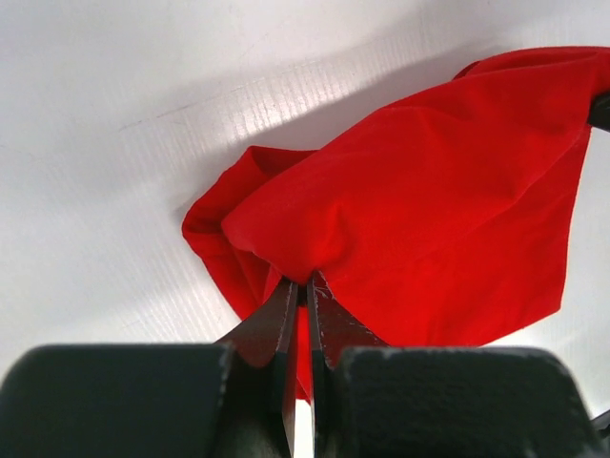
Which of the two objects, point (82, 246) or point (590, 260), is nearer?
point (82, 246)

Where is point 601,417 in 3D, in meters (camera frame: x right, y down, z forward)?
(0.349, 0.210, 0.423)

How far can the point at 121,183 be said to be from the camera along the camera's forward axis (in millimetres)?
204

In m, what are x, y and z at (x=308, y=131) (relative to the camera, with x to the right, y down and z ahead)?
(0.003, -0.062, 0.221)

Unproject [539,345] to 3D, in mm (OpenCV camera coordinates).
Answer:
(226, 104, 348)

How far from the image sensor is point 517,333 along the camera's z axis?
13.07 inches

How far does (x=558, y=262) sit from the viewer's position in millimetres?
273

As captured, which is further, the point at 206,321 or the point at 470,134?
the point at 206,321

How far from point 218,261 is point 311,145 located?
0.09 m

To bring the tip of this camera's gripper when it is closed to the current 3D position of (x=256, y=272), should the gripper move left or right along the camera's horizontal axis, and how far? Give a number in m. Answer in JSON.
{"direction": "left", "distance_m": 0.024}

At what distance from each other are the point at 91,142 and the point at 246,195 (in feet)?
0.28

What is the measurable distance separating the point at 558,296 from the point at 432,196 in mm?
195

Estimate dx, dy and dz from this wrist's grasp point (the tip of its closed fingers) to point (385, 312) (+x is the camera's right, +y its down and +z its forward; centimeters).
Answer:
(5.6, 3.3, 9.5)

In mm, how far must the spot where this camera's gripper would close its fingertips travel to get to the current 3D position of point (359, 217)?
36

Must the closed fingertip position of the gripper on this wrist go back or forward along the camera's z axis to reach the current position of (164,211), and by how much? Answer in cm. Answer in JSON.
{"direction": "forward", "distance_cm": 6.5}

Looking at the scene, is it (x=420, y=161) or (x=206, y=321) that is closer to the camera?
(x=420, y=161)

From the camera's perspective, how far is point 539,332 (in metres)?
0.34

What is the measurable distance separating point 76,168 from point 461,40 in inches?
9.38

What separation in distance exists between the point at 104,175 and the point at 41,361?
0.19m

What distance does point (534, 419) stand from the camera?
0.094 ft

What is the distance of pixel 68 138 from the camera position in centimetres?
19.0

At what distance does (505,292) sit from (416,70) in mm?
172

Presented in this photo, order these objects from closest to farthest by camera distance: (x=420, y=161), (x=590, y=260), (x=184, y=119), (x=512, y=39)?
(x=420, y=161), (x=184, y=119), (x=512, y=39), (x=590, y=260)

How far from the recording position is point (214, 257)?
0.21m

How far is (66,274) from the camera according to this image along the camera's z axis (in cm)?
21.1

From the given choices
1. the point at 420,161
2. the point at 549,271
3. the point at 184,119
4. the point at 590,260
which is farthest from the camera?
the point at 590,260

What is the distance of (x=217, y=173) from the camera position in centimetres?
21.5
